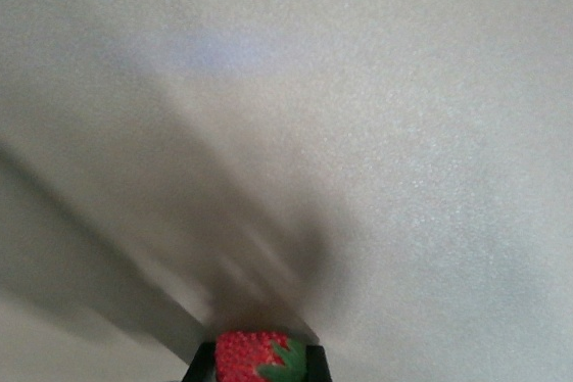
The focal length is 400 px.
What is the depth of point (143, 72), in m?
0.109
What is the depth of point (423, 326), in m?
0.154
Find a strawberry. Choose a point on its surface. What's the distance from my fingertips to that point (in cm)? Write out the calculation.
Where the fingertips would meet: at (262, 381), depth ≈ 16.4 cm
Strawberry: at (259, 365), depth ≈ 13.7 cm
Forward = object depth - fingertip depth = 13.7 - 16.4 = -2.7 cm
Right of the fingertips ≈ 0.1 cm
Down from the fingertips ≈ -1.6 cm
Total distance = sqrt(forward^2 + right^2 + down^2) = sqrt((-2.7)^2 + 0.1^2 + (-1.6)^2) = 3.1 cm
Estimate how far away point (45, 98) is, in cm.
11.2
